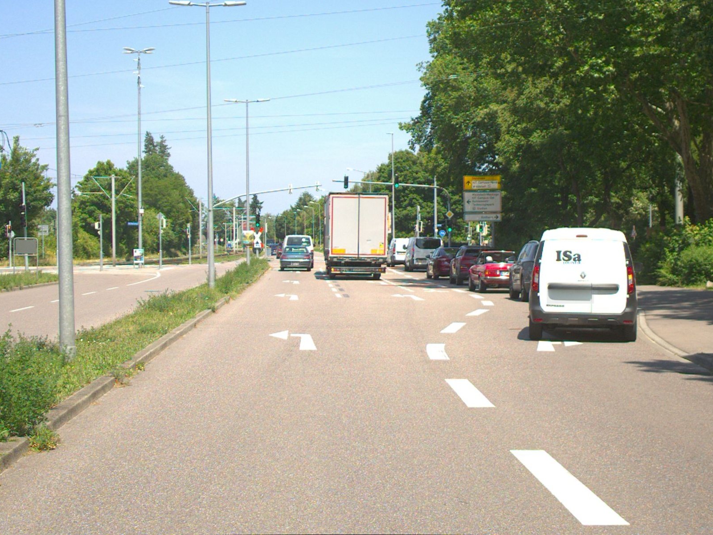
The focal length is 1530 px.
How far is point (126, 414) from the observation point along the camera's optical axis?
44.7ft

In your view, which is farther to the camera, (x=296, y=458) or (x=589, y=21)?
(x=589, y=21)

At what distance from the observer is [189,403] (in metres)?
14.7

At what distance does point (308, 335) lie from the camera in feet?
84.6

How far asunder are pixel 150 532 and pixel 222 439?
3.76 m

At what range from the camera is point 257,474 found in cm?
1022

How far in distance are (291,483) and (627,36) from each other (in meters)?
43.9

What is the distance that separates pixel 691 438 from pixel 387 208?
53.2 metres

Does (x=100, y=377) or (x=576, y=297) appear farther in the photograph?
(x=576, y=297)

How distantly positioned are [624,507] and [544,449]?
254 cm

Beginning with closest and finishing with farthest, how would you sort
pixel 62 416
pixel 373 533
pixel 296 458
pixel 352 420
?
pixel 373 533
pixel 296 458
pixel 62 416
pixel 352 420

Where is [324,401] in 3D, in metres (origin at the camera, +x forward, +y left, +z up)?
(15.00, 0.31, -1.31)

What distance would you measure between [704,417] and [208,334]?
1303 cm

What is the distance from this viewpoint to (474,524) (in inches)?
334

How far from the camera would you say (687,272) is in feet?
165

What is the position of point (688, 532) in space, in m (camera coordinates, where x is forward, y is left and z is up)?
(8.30, -1.80, -1.43)

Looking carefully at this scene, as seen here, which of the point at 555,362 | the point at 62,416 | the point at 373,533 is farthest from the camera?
the point at 555,362

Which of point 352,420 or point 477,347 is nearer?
point 352,420

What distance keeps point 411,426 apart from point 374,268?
52714mm

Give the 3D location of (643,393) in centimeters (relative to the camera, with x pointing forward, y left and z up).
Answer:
(1637, -307, -134)

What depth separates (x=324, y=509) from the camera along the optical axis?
8.92 metres

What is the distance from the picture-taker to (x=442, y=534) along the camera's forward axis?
26.9 ft

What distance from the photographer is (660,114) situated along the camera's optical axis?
54.8 metres
